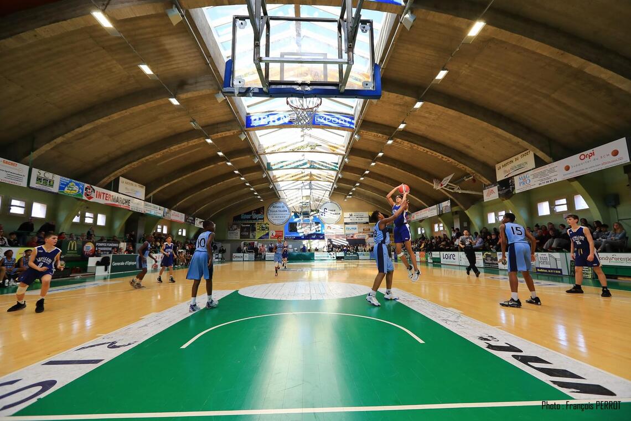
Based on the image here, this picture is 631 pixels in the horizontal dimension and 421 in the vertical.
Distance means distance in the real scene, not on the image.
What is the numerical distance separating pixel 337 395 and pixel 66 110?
14.0 meters

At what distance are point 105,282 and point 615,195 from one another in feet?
69.9

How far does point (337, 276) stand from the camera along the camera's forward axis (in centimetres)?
1144

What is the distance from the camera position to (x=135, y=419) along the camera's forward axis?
5.75ft

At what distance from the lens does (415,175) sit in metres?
19.1

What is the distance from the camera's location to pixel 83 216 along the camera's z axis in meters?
17.1

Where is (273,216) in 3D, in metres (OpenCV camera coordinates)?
(-5.02, 0.70, 32.66)

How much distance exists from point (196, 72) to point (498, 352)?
12.1 meters

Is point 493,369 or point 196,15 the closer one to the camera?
point 493,369

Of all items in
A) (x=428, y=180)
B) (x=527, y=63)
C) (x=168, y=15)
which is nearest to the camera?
(x=168, y=15)

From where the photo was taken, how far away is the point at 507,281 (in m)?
9.32

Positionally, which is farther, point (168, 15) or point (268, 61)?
point (168, 15)

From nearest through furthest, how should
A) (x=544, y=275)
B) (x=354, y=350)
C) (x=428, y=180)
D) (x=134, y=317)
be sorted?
(x=354, y=350) < (x=134, y=317) < (x=544, y=275) < (x=428, y=180)

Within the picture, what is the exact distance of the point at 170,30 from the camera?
8.24m

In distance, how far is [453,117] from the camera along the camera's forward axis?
12.6 meters

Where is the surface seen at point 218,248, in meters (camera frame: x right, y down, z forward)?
(-10.76, 4.29, 30.31)

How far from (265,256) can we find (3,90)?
74.0ft

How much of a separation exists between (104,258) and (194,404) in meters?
15.3

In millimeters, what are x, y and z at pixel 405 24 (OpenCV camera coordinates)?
(2481, -5123, 7504)

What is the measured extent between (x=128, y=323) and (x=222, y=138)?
46.3 feet

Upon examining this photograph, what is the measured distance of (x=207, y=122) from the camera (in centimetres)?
1409

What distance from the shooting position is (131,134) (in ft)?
43.9

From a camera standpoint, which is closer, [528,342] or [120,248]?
[528,342]
